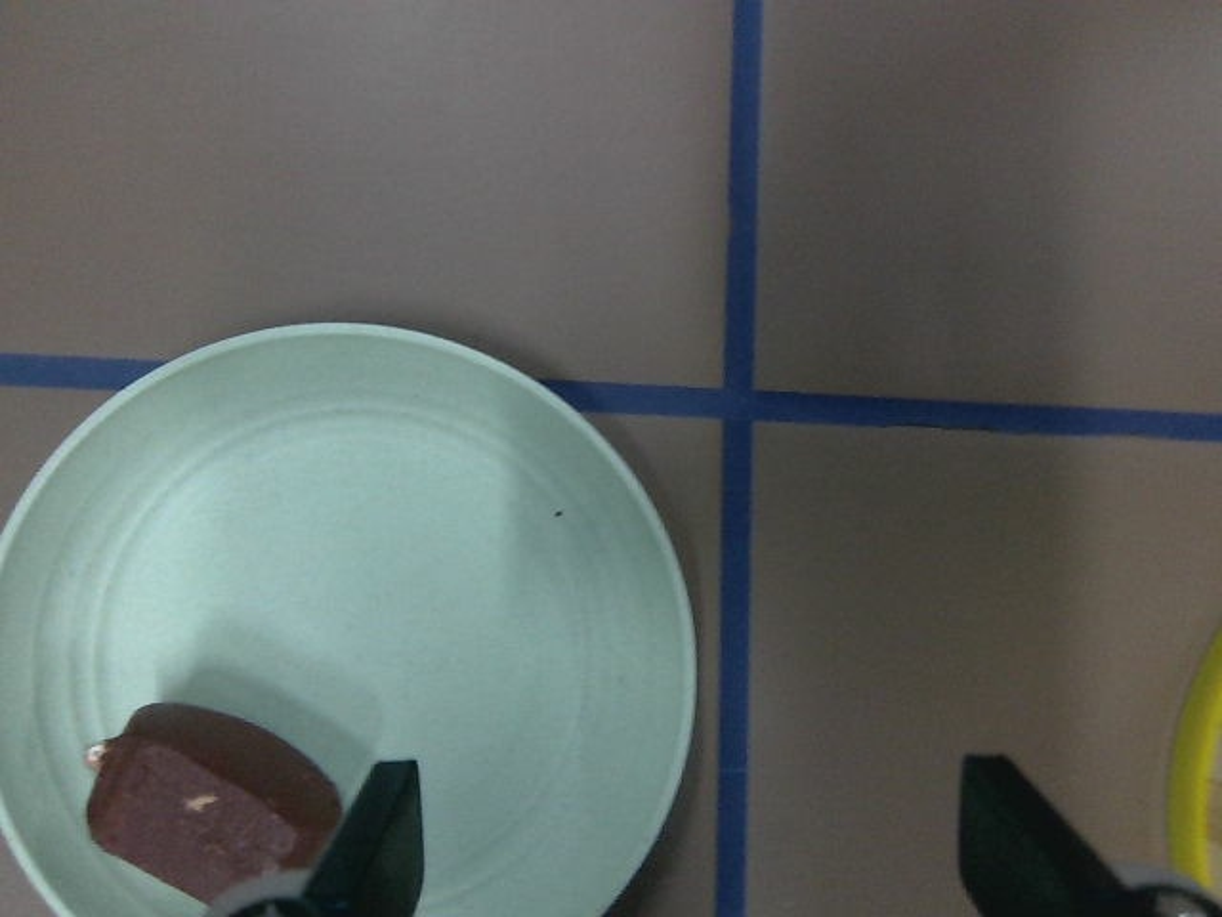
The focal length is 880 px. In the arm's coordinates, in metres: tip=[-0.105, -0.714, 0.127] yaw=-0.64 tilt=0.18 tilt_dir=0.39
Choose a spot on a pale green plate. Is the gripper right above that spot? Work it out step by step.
Pale green plate: pixel (346, 535)
Going straight down, the gripper lands at: (623, 664)
Offset right in the picture: about -0.085 m
Offset up in the picture: about 0.040 m
Picture right, in the arm's axes = (cos(yaw), sin(yaw)) = (cos(-0.64), sin(-0.64)) = (0.802, -0.597)
Picture up, in the arm's axes = (-sin(yaw), cos(yaw)) = (0.597, 0.802)
Move = offset right * picture right + offset up * picture up = -0.085 * (0.802, -0.597) + 0.040 * (0.597, 0.802) = (-0.044, 0.083) m
New position = tip + move = (-0.105, -0.714) + (-0.044, 0.083) = (-0.149, -0.631) m
Length of the move = sqrt((-0.044)^2 + 0.083^2) = 0.094 m
Lined up (within 0.02 m)? 0.094 >= 0.02, so no
